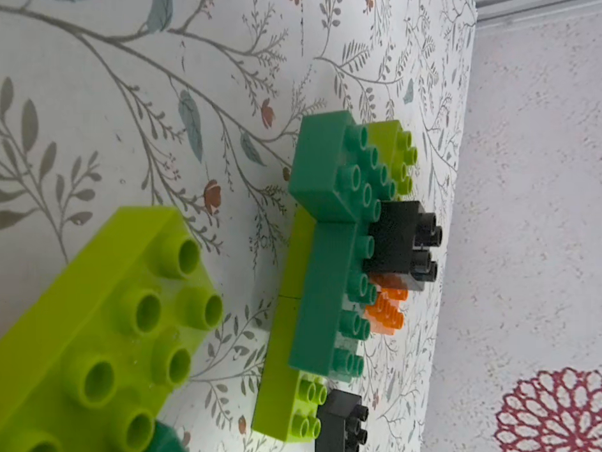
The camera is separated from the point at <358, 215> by 19.3 cm.
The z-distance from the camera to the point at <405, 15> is 37.4 cm.
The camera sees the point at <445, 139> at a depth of 56.7 cm.
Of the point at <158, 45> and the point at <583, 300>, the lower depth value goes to the point at <158, 45>.
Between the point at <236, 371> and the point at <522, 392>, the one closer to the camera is the point at <236, 371>.
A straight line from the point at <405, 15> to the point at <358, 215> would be 23.6 cm long.
